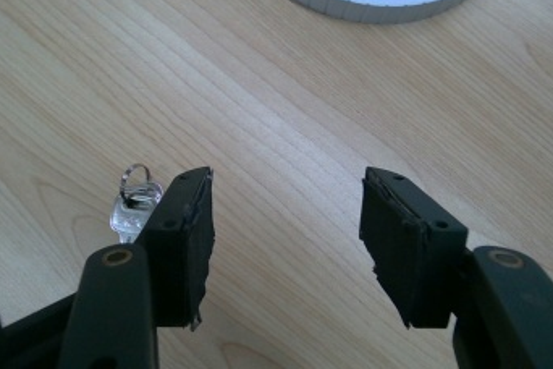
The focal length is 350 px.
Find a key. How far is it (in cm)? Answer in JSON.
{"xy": [138, 198], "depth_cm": 17.6}
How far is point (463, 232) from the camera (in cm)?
7.0
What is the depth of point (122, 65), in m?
0.20
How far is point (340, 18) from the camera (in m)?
0.20
